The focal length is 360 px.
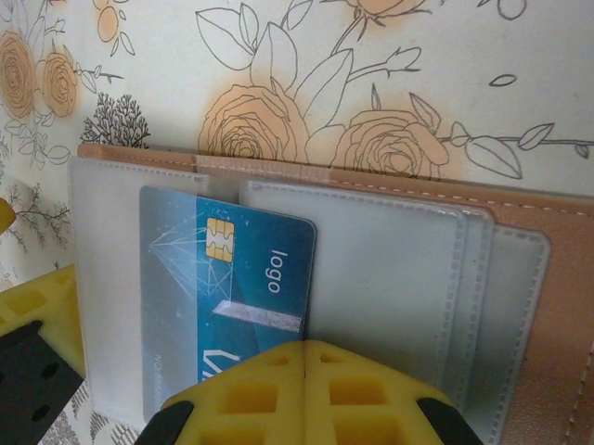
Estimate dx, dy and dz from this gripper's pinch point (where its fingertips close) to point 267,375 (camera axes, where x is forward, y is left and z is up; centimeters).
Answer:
(-2.1, 0.8, 0.5)

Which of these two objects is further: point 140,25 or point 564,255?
point 140,25

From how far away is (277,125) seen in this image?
9.8 cm

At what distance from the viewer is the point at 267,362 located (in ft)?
0.26

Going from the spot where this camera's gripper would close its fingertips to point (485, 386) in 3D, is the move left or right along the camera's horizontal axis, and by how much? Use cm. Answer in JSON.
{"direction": "right", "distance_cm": 4.0}

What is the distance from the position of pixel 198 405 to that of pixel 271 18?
0.09 metres

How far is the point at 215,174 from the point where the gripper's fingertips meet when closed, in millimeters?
55

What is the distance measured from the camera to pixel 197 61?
0.359 ft

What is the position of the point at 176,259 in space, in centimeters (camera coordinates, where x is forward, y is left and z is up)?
(10.3, 3.5, -1.1)

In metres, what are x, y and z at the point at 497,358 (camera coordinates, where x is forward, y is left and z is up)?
(0.078, -0.043, -0.030)

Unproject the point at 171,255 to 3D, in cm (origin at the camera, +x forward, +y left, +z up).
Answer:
(10.4, 3.7, -1.0)

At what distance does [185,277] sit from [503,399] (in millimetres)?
85

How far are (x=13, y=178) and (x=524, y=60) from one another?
0.23 m

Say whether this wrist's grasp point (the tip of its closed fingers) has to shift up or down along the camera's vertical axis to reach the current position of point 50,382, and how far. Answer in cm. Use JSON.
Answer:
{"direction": "down", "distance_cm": 2.0}

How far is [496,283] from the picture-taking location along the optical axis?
0.07 metres

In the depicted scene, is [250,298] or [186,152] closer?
[250,298]

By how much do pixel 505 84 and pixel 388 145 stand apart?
0.083 feet

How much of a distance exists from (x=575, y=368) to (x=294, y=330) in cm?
6.0

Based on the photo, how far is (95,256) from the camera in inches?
4.66

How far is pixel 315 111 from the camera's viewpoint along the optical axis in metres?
0.09

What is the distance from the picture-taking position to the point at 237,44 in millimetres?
101

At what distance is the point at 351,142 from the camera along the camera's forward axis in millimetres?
88

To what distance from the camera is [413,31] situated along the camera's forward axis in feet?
0.25

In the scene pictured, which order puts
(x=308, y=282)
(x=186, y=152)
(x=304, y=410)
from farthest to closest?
(x=186, y=152)
(x=308, y=282)
(x=304, y=410)

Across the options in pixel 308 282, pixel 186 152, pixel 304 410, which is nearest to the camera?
pixel 304 410

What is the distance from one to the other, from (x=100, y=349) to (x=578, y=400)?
13.7cm
